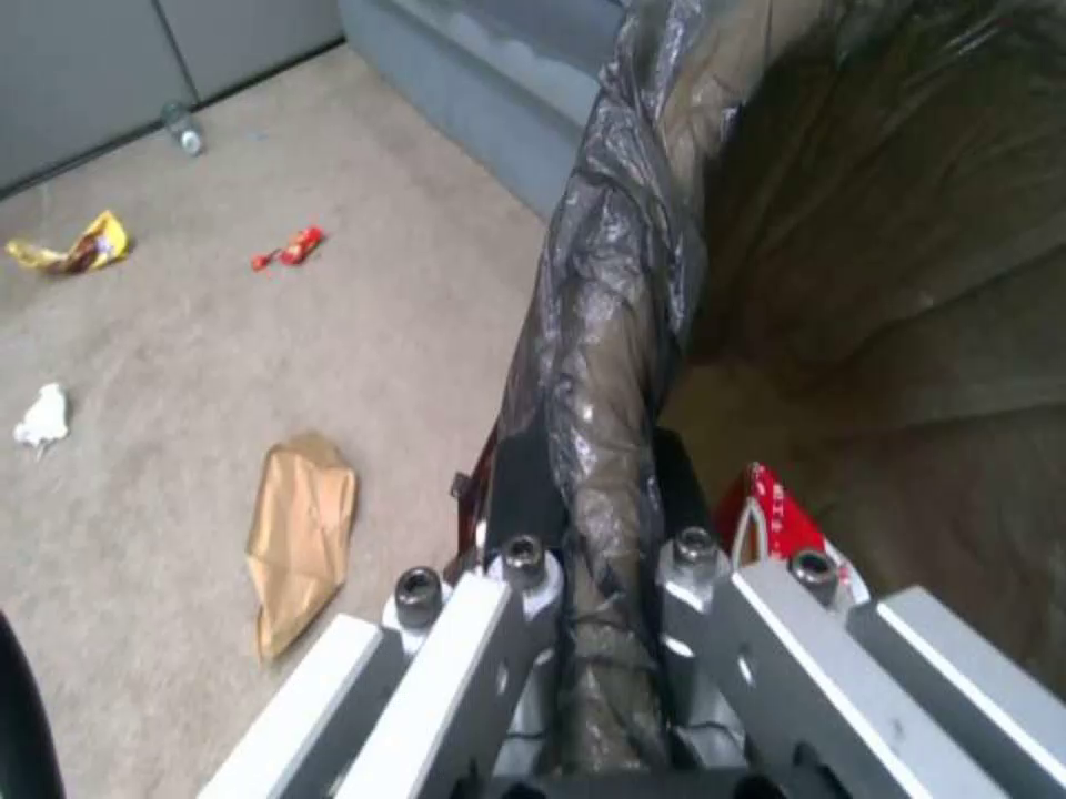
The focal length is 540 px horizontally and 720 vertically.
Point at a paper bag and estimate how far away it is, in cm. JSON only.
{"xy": [305, 506], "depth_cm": 63.3}
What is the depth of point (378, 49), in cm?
125.1
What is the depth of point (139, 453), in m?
0.74
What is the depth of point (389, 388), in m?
0.74
